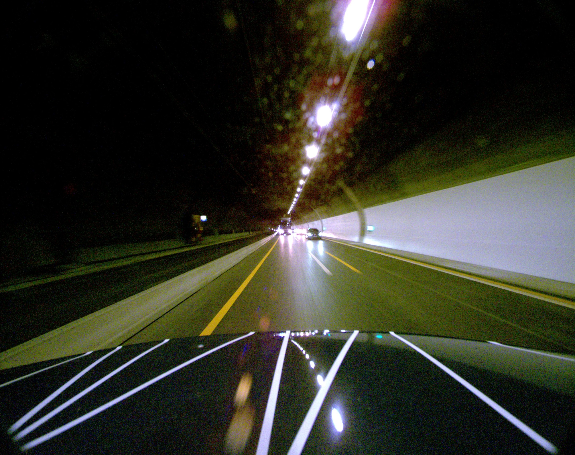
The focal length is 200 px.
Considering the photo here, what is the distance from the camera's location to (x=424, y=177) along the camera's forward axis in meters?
9.23

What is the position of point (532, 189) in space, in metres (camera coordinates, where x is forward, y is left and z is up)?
(5.57, -6.74, 1.10)

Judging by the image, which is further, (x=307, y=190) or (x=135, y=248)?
(x=307, y=190)

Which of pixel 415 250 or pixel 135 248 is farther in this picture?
pixel 135 248

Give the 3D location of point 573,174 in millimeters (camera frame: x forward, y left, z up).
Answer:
(4746, -6700, 1307)

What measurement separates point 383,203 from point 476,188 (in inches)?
268

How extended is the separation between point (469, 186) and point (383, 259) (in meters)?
4.38

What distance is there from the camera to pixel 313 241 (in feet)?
78.4

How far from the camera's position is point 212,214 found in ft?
85.2

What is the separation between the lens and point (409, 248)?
11.3 metres

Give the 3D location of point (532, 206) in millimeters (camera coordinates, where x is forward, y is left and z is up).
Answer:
(5663, -6854, 639)

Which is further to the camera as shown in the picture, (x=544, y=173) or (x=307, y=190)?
(x=307, y=190)

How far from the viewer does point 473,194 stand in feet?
23.9

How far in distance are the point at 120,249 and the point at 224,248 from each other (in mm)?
7367

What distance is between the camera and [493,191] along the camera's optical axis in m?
6.60

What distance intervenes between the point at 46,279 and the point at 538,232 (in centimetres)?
1574

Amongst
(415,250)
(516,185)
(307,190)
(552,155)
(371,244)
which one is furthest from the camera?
(307,190)

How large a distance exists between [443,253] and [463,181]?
3.11m

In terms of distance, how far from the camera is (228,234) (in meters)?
33.4

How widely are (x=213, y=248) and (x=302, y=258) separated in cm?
1045

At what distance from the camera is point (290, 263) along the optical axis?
31.2 ft

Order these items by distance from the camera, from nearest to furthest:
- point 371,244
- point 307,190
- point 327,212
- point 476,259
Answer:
point 476,259 < point 371,244 < point 307,190 < point 327,212

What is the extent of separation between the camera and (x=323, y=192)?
79.9 ft
